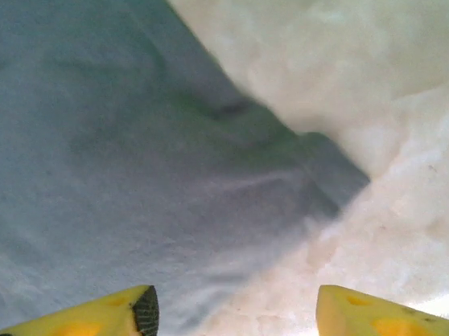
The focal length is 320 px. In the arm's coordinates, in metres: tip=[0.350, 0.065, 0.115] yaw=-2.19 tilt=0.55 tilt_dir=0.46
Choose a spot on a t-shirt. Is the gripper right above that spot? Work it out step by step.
T-shirt: pixel (99, 146)
Spot straight below the gripper: (322, 210)
Offset right in the picture ≈ -0.168 m
Offset up in the picture ≈ 0.032 m
Picture right, in the arm's axes = (cos(yaw), sin(yaw)) = (cos(-2.19), sin(-2.19)) = (-0.580, -0.814)
Picture up, in the arm's axes = (-sin(yaw), cos(yaw)) = (0.814, -0.580)
Move = offset right × picture right + offset up × picture up = -0.168 × (-0.580, -0.814) + 0.032 × (0.814, -0.580) = (0.123, 0.118) m
Goal = tip + move = (0.350, 0.065) + (0.123, 0.118) = (0.473, 0.183) m
Length of the move = √(0.123² + 0.118²) = 0.170 m
Lined up (within 0.02 m)? 0.170 ≥ 0.02, so no
